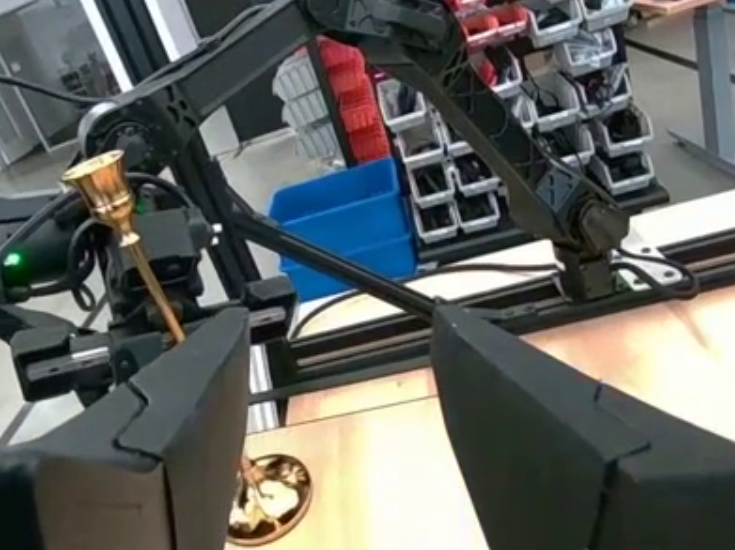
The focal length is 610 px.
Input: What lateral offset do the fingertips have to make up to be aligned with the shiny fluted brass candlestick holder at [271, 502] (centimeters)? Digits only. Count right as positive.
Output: -1.7
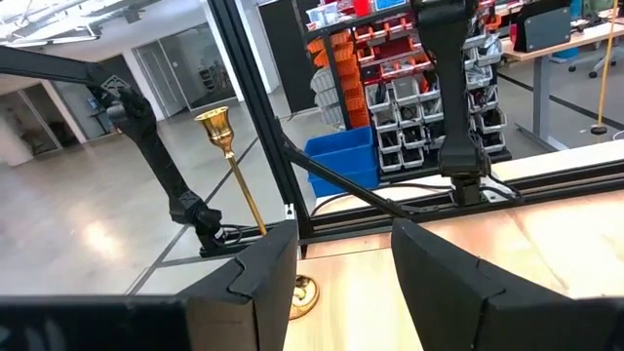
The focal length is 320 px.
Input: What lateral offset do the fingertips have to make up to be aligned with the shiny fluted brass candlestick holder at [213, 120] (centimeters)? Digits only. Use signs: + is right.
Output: -10.0
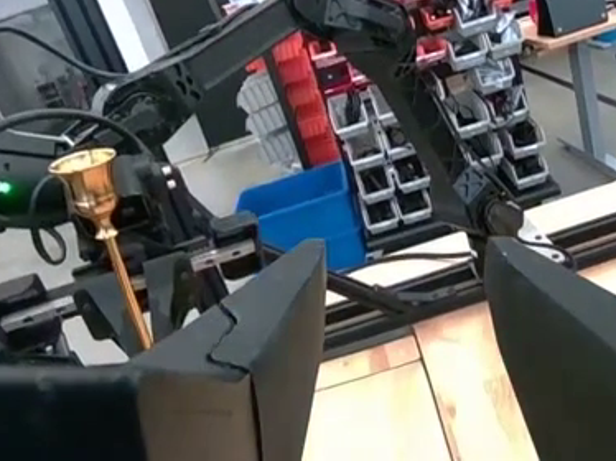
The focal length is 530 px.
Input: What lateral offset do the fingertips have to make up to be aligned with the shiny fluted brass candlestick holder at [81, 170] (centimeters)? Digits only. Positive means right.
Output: -17.7
